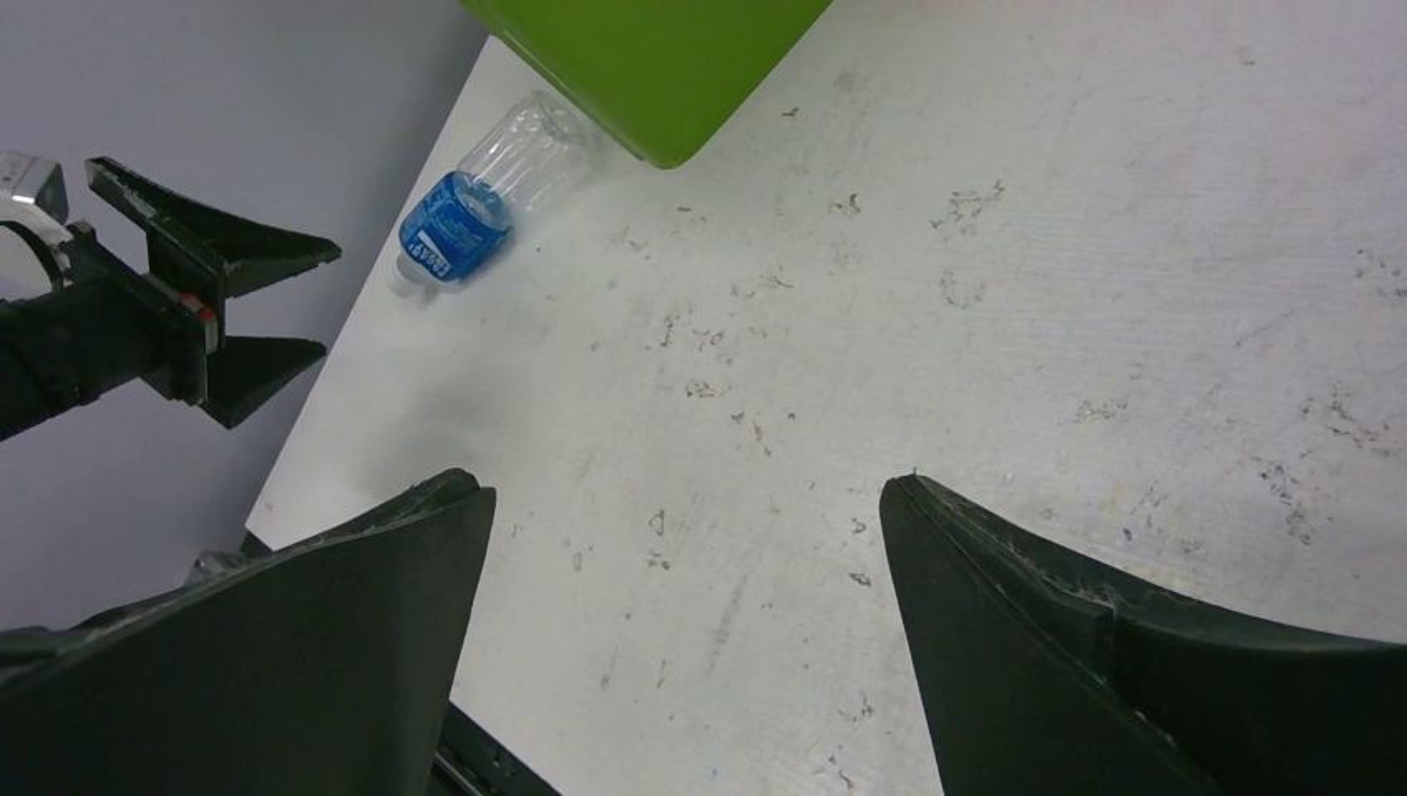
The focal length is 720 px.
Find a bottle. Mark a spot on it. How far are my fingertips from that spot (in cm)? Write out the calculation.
Where the fingertips would meet: pixel (683, 485), depth ≈ 14.9 cm
Bottle: pixel (530, 158), depth ≈ 62.4 cm
Forward = object depth − fingertip depth = 62.4 − 14.9 = 47.5 cm
Right of the fingertips ≈ -14.3 cm
Down from the fingertips ≈ -22.6 cm
Straight-line distance = √(forward² + right² + down²) = √(47.5² + (-14.3)² + (-22.6)²) = 54.5 cm
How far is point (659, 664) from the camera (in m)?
0.36
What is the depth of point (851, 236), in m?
0.40
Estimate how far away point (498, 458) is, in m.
0.50
